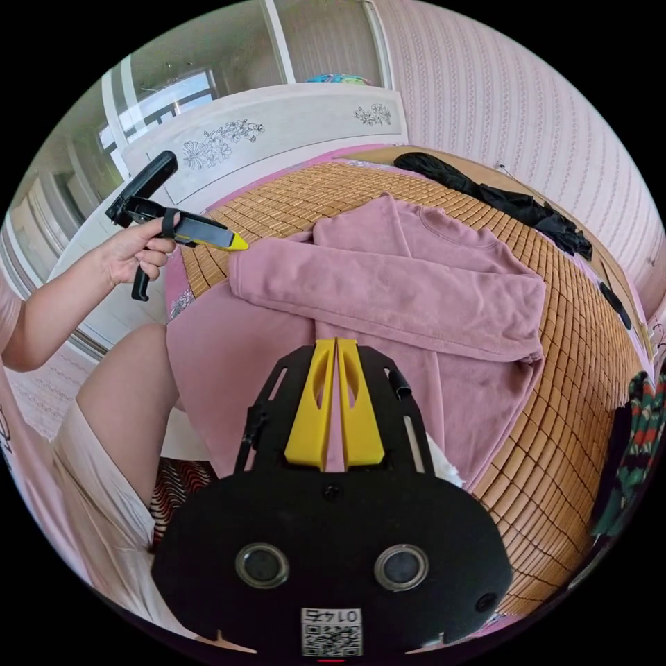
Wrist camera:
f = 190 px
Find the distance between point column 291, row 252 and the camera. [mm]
283

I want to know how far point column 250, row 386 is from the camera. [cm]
23.1

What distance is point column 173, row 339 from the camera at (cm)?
29.2

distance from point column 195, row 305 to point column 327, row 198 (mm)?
462

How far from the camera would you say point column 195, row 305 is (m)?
0.316

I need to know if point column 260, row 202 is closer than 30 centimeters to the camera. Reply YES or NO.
NO.

